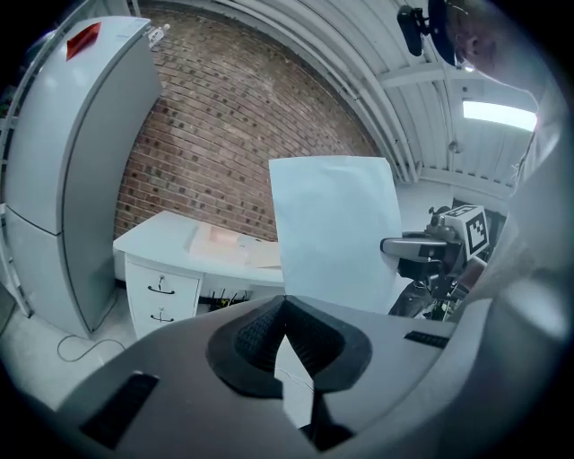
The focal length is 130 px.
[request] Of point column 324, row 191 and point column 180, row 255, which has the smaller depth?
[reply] Point column 324, row 191.
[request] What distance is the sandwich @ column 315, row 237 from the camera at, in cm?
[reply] I can't answer that: there isn't a sandwich in the photo.
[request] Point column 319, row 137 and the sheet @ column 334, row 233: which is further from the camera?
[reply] Point column 319, row 137.
